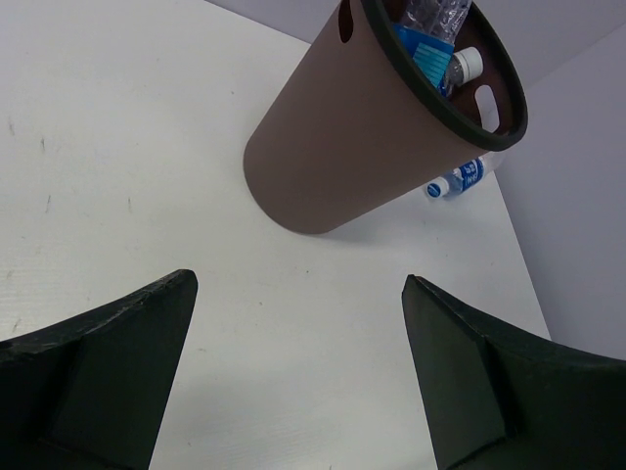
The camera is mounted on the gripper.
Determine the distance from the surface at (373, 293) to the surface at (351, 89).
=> 28.2 centimeters
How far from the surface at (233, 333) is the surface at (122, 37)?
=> 34.4 centimeters
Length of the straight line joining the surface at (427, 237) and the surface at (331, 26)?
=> 38.6 centimeters
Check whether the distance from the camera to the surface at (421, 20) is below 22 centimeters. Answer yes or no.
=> no
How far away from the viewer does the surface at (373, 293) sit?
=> 49.7 centimeters
